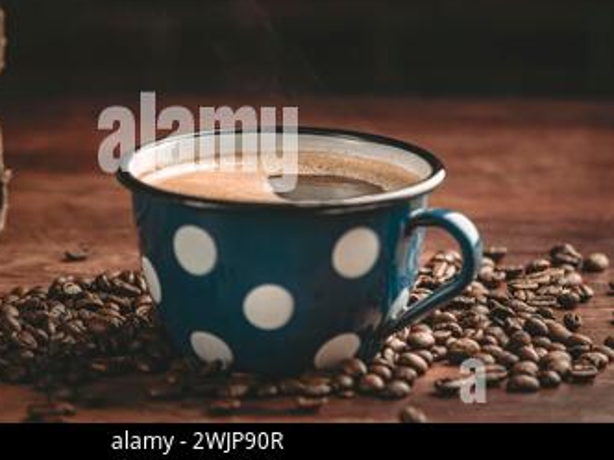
Q1. What does the mug rim located at column 319, row 207 measure lengthwise? In m, please. Just the number.
A1. 0.098

Q2. Estimate the blue enamel mug located at column 291, row 257's real width, not how big it looks in the image. In m, please. Just the number.
A2. 0.098

Q3. Judging by the image, how wide do you think the mug handle located at column 459, row 279 is? In m, please. Just the number.
A3. 0.024

